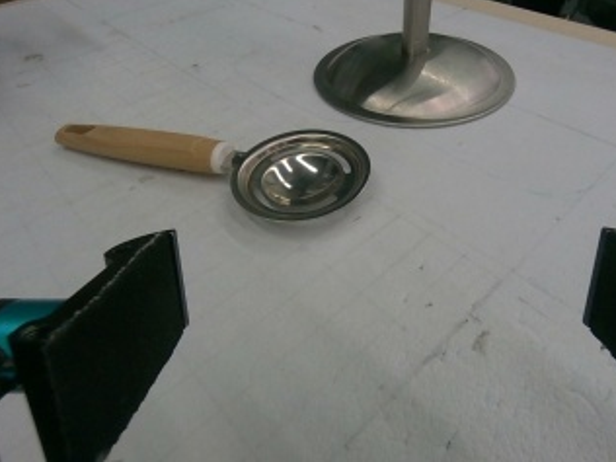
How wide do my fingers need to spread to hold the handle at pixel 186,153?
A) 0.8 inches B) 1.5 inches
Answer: A
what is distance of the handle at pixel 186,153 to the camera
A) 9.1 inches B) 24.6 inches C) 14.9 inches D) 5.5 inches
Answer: A
